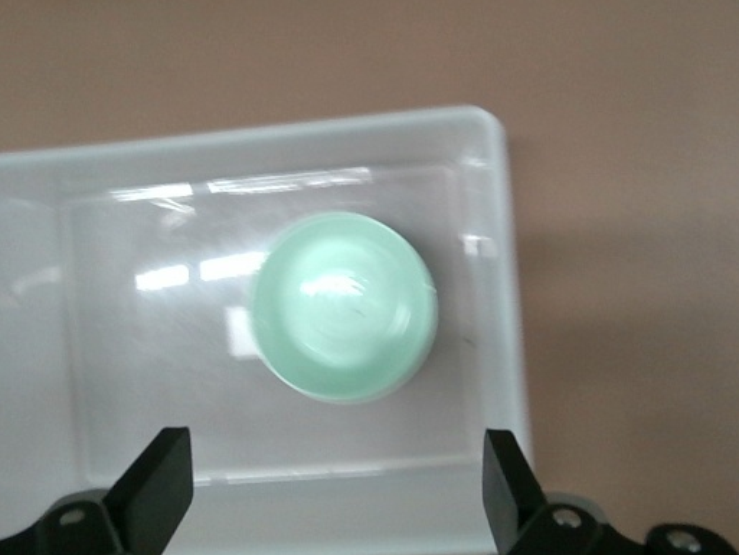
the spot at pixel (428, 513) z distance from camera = 35 centimetres.
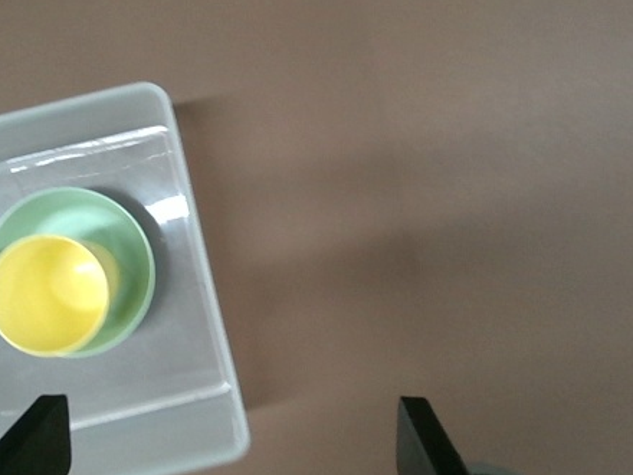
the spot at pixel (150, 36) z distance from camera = 42 centimetres.
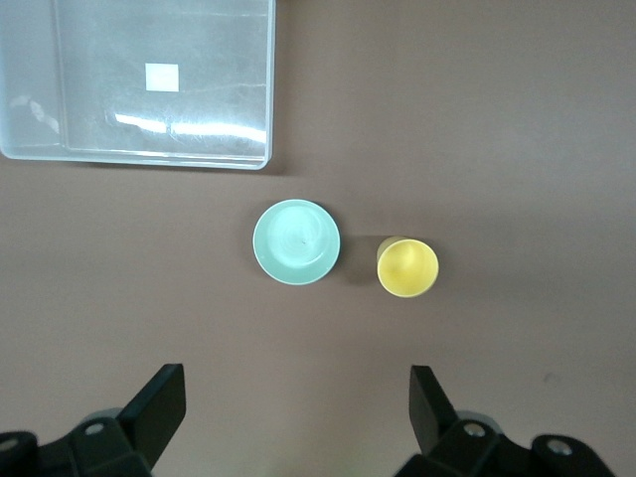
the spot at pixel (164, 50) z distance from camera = 52 centimetres.
